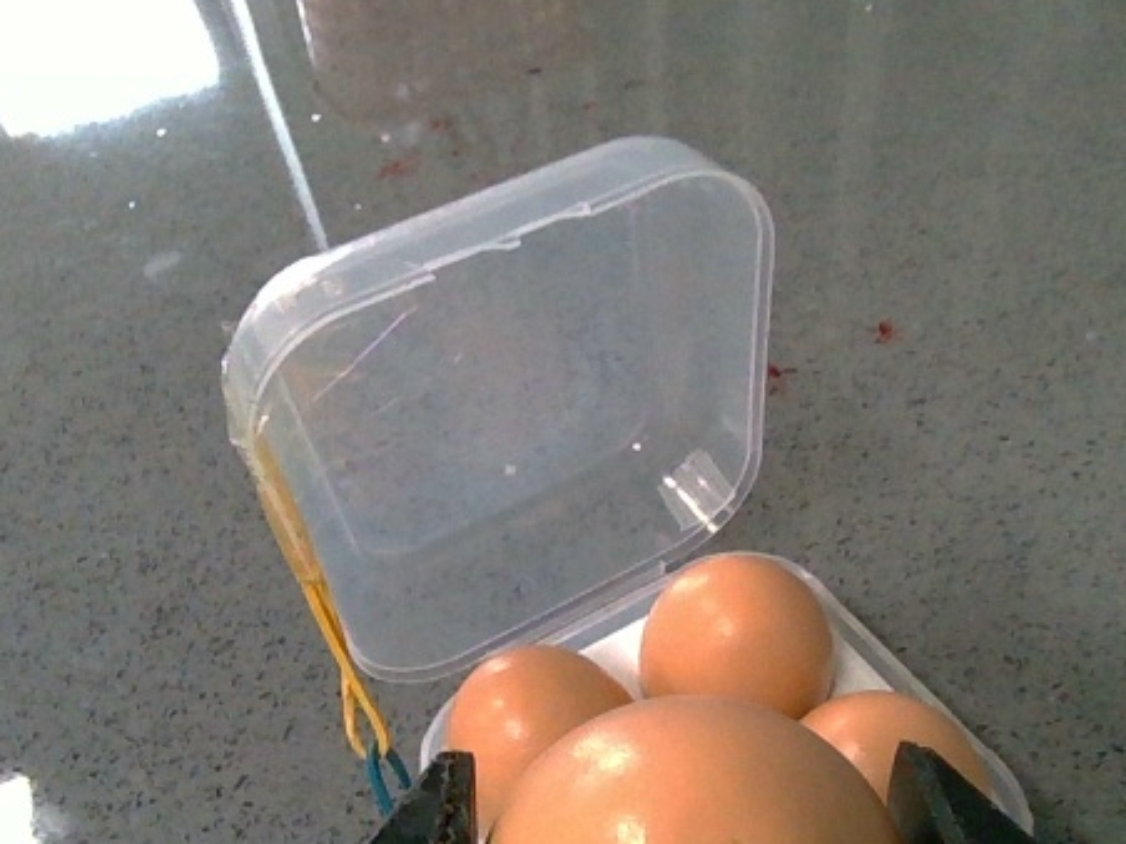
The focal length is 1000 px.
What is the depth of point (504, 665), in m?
0.199
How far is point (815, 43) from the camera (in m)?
0.558
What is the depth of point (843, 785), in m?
0.090
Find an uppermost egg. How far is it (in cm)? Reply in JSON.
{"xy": [741, 631], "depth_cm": 20.4}
